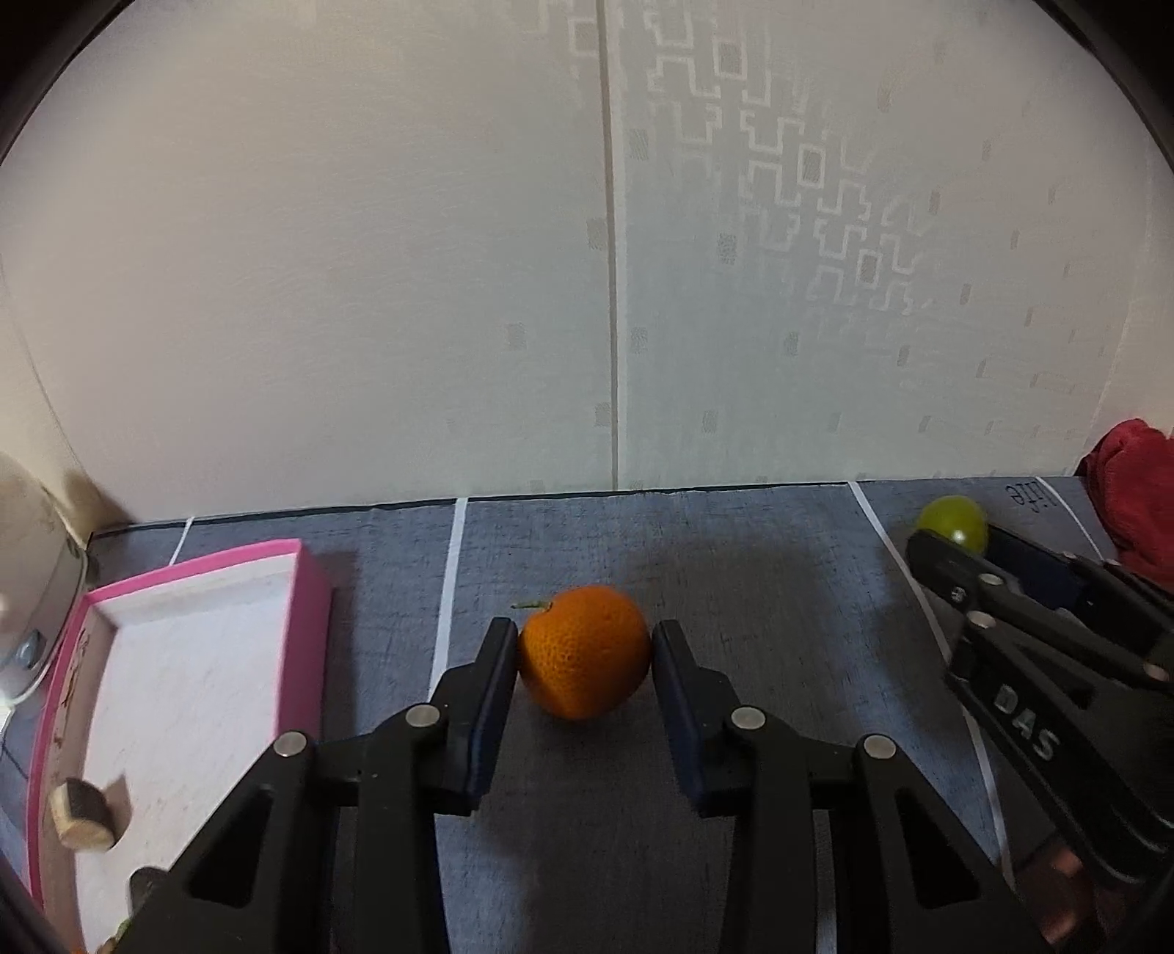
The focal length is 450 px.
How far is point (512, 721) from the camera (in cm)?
11.9
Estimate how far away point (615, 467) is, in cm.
21.6
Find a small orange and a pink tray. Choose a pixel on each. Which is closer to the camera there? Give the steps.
Small orange: at (585, 650), depth ≈ 10.0 cm
Pink tray: at (221, 664), depth ≈ 12.7 cm
Depths: 10.0 < 12.7
Answer: small orange
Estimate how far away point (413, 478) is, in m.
0.216
